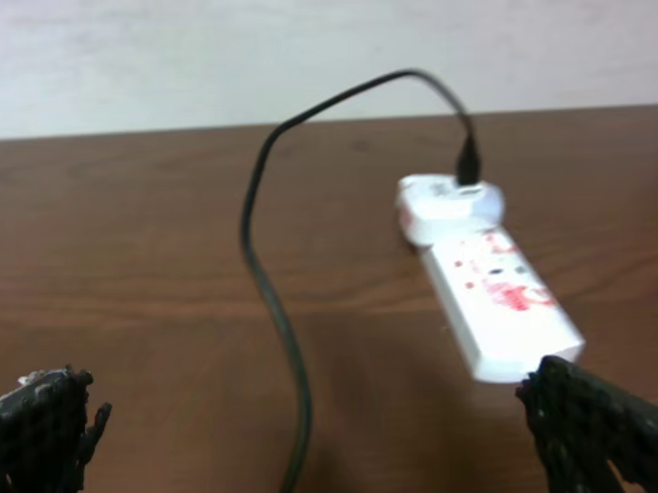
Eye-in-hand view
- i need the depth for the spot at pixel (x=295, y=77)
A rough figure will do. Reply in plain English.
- 56 cm or so.
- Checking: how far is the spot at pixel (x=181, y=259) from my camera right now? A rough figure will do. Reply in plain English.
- Its depth is about 37 cm.
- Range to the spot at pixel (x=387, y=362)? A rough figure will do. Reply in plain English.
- I'd estimate 28 cm.
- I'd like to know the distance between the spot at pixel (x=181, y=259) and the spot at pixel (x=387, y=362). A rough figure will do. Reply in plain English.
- Straight line: 19 cm.
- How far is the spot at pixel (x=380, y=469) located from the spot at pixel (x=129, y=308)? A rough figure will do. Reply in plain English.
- About 21 cm.
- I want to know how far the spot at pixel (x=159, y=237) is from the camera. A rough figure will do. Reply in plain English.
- I'd say 39 cm.
